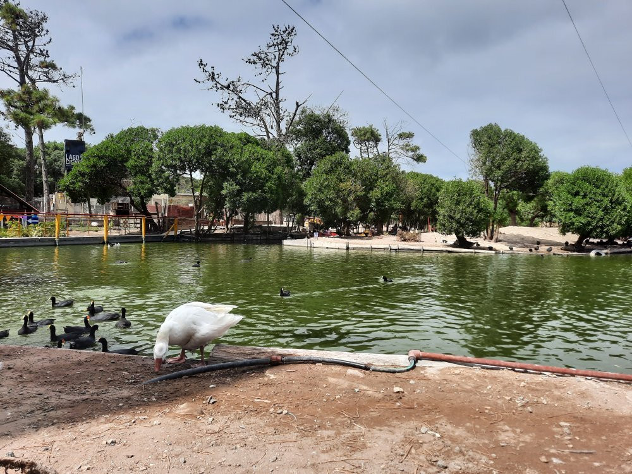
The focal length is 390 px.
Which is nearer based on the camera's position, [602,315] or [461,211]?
[602,315]

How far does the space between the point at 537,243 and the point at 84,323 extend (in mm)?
41620

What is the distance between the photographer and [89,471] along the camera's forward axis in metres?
3.33

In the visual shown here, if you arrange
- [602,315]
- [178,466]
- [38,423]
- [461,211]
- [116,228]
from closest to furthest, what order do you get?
[178,466] → [38,423] → [602,315] → [461,211] → [116,228]

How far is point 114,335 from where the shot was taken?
954cm

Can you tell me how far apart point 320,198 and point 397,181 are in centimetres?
1158

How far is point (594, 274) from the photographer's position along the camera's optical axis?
2131 centimetres

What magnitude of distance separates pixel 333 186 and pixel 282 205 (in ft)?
22.6

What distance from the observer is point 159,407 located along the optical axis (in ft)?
14.7

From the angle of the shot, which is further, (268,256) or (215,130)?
(215,130)

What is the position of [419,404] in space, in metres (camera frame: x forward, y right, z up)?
(4.50, 1.19, -1.92)

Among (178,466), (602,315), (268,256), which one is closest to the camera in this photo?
(178,466)

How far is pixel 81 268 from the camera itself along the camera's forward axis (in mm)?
20391

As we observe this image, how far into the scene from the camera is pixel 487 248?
117ft

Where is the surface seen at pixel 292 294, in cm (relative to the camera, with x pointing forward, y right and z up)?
(1477, -89, -217)

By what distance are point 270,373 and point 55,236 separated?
34.5 m

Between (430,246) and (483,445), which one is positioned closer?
(483,445)

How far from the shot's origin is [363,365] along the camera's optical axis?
18.4 ft

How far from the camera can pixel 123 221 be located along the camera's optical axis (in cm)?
4656

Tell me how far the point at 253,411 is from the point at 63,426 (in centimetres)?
194

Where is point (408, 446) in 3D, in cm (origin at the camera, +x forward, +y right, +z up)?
(366, 86, -195)

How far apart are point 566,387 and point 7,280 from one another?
64.2 ft

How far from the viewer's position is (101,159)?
40.6m
